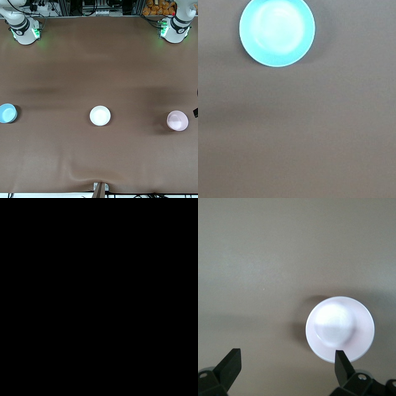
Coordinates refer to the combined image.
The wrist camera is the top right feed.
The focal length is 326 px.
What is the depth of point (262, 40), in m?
0.557
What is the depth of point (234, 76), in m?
0.584
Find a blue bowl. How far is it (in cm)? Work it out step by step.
Pixel: (277, 28)
Edges: (239, 28), (315, 28)
Apparent span = 315 - 239 = 76 px
Physical span ≈ 12.4 cm
Depth = focal length × physical span / apparent span = 326 × 12.4 / 76 = 53.2 cm
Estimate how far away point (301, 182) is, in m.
0.639
